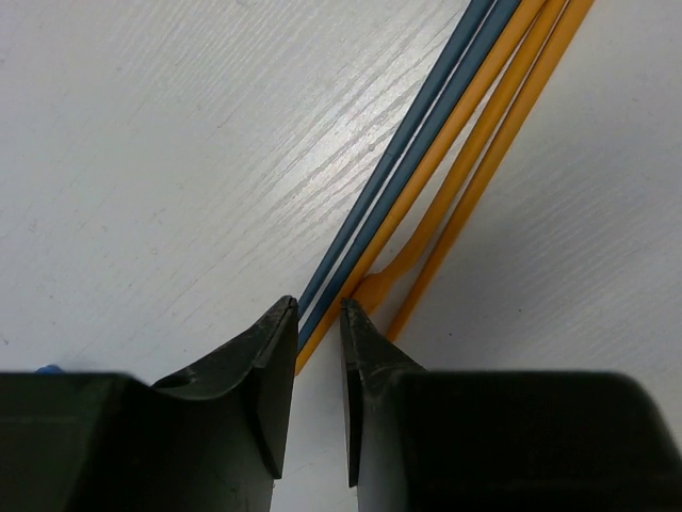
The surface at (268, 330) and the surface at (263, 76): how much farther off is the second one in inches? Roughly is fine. 2 inches.
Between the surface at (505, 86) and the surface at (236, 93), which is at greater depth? The surface at (236, 93).
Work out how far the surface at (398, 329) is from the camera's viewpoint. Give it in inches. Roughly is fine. 7 inches.
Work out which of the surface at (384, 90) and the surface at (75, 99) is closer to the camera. The surface at (384, 90).
